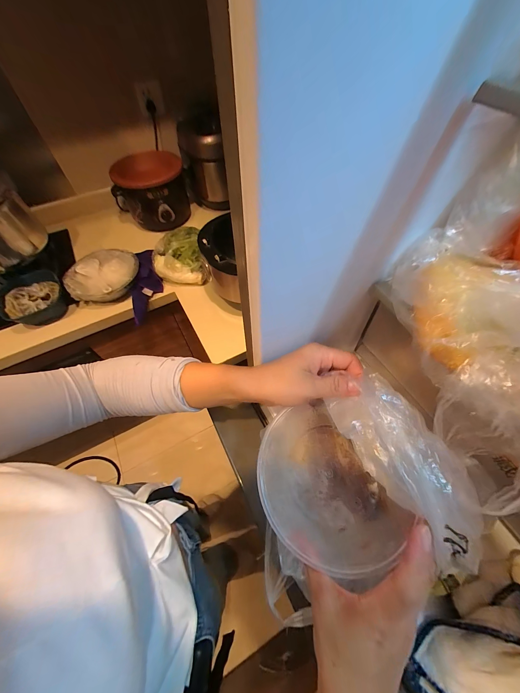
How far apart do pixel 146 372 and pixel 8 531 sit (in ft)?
0.525

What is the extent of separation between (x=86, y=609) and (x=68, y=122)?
4.344ft

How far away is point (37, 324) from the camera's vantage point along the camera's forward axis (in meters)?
0.723

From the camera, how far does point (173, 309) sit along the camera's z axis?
89.5 cm

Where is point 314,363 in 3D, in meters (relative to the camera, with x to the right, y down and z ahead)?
(0.053, 0.016, 0.248)

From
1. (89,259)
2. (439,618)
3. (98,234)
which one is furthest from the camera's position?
(98,234)

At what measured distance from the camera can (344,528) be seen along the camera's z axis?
0.254m

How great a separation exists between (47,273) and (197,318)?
18.05 inches

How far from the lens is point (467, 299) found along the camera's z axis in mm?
164

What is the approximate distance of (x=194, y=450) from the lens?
1.351 m

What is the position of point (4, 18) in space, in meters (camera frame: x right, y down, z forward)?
(-0.562, -0.720, 0.564)

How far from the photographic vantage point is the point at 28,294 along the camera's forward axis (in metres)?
0.723

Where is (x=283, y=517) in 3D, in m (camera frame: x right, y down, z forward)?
(0.022, 0.158, 0.238)

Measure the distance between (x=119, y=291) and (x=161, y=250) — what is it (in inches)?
7.42

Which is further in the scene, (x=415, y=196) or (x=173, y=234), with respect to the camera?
(x=173, y=234)

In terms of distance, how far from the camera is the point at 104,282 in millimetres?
745

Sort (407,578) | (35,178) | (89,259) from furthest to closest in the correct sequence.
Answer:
1. (35,178)
2. (89,259)
3. (407,578)

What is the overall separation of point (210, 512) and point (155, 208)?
125.4cm

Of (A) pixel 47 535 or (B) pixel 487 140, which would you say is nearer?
(B) pixel 487 140

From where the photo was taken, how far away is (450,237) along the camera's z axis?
20.0cm

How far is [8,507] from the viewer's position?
0.179 meters

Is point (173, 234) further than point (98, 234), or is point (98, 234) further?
point (98, 234)

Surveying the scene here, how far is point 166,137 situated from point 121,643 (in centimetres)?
137.8
